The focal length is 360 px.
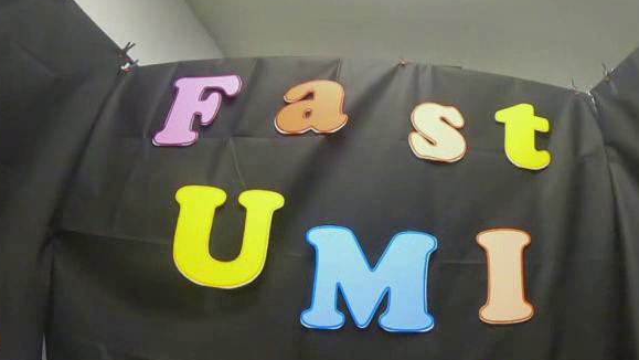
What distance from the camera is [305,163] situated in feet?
3.433

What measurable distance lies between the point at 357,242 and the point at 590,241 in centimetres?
68.5

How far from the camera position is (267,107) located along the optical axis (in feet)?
3.811

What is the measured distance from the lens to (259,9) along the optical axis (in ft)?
8.336

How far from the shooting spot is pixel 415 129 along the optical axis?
1083 mm

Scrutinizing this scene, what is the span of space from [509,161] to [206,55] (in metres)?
2.854

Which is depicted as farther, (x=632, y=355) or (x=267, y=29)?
(x=267, y=29)

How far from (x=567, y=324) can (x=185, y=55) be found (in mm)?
3265

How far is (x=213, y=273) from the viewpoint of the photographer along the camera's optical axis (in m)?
0.910

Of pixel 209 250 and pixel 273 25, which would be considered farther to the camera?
pixel 273 25

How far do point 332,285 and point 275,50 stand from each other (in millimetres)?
2725

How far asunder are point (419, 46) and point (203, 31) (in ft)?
6.168

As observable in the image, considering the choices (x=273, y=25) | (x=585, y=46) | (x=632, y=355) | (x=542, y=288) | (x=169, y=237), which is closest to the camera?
(x=632, y=355)

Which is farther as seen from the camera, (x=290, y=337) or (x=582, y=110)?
(x=582, y=110)

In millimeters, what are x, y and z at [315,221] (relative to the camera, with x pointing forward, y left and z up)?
(961, 13, -126)

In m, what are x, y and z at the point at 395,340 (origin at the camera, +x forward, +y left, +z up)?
(0.786, -0.179, -0.452)

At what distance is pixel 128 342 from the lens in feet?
2.763

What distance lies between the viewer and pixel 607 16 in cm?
153.1

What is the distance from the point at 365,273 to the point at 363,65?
840 millimetres

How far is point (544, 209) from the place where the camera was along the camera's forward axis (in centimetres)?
90.7

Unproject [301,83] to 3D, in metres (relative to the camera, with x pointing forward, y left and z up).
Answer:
(1.211, 0.073, 0.385)

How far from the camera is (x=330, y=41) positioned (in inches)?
108.86

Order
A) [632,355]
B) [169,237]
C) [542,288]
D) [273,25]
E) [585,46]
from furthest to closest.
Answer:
[273,25] > [585,46] > [169,237] > [542,288] > [632,355]
